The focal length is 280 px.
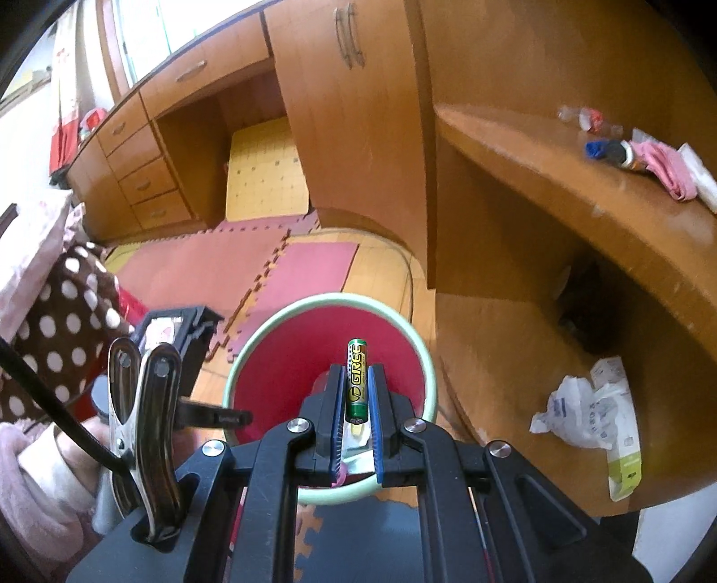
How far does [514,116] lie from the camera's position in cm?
21.4

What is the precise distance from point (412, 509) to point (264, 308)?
1.995ft

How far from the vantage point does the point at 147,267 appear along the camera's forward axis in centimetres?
107.8

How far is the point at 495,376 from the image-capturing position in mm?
380

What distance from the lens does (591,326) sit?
35.0cm

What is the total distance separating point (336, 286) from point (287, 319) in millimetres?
382

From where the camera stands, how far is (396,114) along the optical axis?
40.3 centimetres

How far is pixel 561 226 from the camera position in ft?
1.05

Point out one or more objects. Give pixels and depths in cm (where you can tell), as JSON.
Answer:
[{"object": "desk", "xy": [583, 180]}, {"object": "battery", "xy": [357, 377], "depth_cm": 11.6}, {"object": "pink cloth", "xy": [663, 166]}]

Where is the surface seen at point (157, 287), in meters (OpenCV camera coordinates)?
(-0.844, -0.059, 0.931)

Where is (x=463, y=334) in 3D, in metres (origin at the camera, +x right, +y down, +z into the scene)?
(0.177, 0.056, 0.442)

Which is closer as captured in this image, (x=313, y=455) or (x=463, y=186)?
(x=313, y=455)

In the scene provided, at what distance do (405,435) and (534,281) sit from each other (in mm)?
451

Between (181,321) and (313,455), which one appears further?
(181,321)

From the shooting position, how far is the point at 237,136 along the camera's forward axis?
1.06 metres

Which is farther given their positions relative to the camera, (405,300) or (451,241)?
(405,300)

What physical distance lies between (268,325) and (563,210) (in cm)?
34.0

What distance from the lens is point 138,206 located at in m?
1.06
